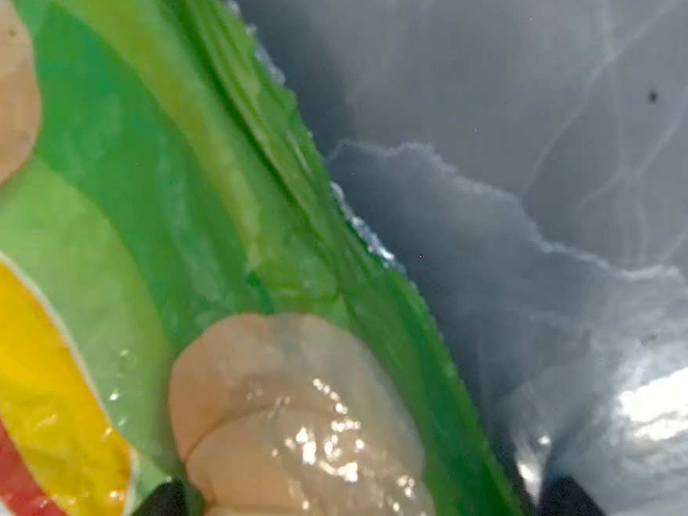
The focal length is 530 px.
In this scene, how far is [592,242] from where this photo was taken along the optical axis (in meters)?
0.083

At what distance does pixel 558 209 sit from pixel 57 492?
93mm

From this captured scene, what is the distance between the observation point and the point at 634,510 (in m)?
0.097

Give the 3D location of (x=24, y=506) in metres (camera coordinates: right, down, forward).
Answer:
(-0.053, 0.038, 0.095)

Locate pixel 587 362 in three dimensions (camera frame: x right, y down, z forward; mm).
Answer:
(42, 16, 90)

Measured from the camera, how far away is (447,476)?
8.6 cm

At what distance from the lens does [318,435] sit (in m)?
0.082

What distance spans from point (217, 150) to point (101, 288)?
2.7cm

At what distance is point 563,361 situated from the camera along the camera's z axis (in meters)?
0.090

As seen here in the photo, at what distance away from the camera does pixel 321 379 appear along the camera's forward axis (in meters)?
0.081

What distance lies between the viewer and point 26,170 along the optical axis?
0.252 feet

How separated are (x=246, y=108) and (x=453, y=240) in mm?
39

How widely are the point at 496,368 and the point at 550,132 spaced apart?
39 millimetres

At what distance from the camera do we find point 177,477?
0.090 metres

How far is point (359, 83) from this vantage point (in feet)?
0.269

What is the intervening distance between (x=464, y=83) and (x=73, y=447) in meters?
0.083

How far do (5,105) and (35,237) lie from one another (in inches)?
0.71

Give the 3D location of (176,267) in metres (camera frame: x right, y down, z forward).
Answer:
(-0.025, 0.001, 0.080)
